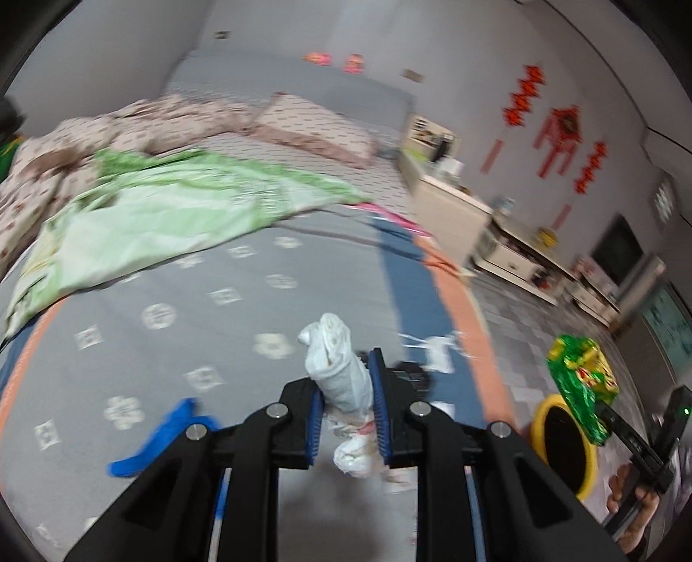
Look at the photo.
range the spot at (554, 208) to the spot at (308, 450) (millimetres): 3378
the spot at (300, 106) depth from viewpoint (millimetres): 1373
the spot at (554, 208) farther than the spot at (408, 477) by (millimetres): 1951
the spot at (487, 382) range from camera (millimetres): 437
point-to-point distance the spot at (487, 382)–the spot at (487, 399) (millimetres): 43
sensor-to-spot at (487, 399) distance (millimetres): 404
depth at the spot at (308, 450) (millimetres): 68
the spot at (253, 356) camera depth (millimetres): 348
